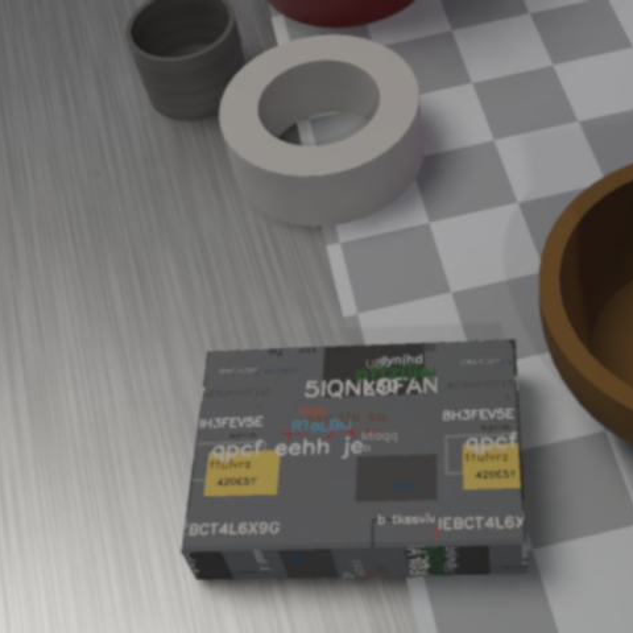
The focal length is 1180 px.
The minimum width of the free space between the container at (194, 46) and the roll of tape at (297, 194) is 0.9 centimeters.
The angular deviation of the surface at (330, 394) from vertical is 90°.
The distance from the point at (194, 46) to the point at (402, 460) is 16.2 centimeters.
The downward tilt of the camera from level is 52°.
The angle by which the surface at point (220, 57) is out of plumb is 0°.
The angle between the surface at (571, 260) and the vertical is 6°.
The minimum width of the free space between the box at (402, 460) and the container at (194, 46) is 9.1 centimeters.
